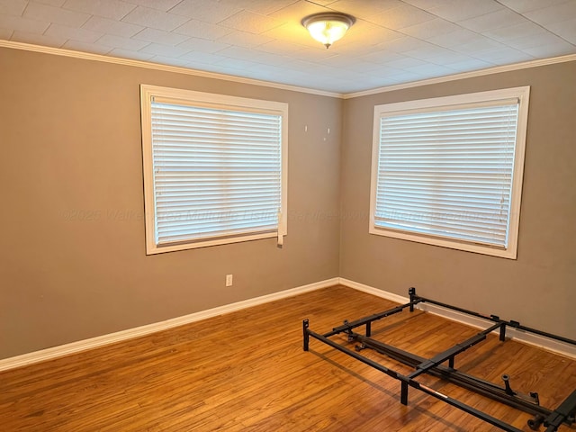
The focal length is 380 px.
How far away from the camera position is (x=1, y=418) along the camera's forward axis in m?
2.38

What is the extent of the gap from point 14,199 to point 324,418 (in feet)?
8.94

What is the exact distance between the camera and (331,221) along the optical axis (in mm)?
4977

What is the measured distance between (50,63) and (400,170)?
3478 millimetres

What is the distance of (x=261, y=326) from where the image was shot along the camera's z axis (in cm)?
378

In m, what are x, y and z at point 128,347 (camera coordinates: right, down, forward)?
(-1.39, 1.15, 3.31)

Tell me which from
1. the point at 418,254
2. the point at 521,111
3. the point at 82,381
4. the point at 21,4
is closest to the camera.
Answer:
the point at 21,4

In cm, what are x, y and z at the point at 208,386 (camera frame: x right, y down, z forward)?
(-58, 124, 275)

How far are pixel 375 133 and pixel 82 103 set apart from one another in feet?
10.1

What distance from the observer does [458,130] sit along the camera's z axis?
12.4 feet

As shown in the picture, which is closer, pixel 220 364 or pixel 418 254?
pixel 220 364

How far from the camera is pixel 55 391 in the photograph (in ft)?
8.75

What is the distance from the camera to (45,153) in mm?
2945

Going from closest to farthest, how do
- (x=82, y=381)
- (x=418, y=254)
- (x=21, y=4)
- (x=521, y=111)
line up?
1. (x=21, y=4)
2. (x=82, y=381)
3. (x=521, y=111)
4. (x=418, y=254)

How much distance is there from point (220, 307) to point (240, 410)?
1664mm

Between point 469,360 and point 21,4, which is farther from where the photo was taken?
point 469,360

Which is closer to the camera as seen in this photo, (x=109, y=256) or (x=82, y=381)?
(x=82, y=381)

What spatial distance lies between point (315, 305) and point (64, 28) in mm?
3427

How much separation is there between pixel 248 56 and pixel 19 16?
151cm

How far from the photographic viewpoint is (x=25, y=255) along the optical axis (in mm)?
2938

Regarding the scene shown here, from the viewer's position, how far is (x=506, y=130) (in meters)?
3.43

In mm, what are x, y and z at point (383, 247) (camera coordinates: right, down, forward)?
(1153, 384, 4566)

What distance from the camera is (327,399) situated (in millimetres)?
2604
